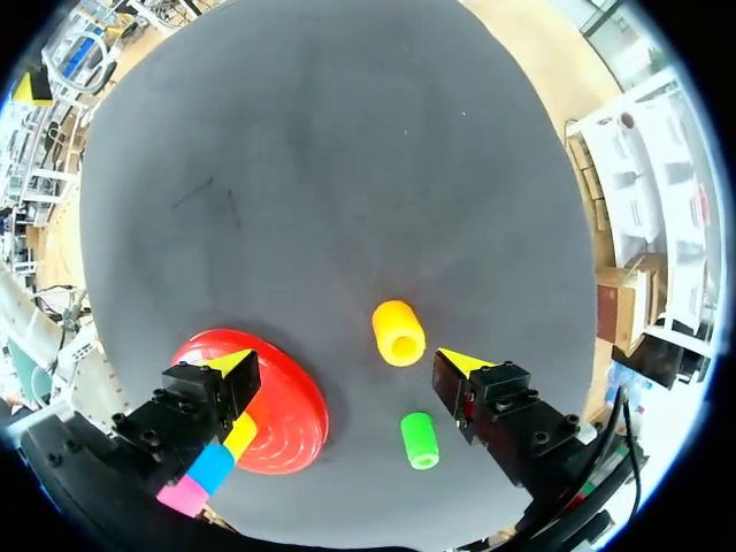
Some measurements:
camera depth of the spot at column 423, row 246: 0.177 m
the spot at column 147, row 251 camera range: 0.196 m
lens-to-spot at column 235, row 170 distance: 0.182 m
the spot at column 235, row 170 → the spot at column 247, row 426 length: 0.221 m
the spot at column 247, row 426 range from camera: 0.160 m
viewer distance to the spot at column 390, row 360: 0.135 m
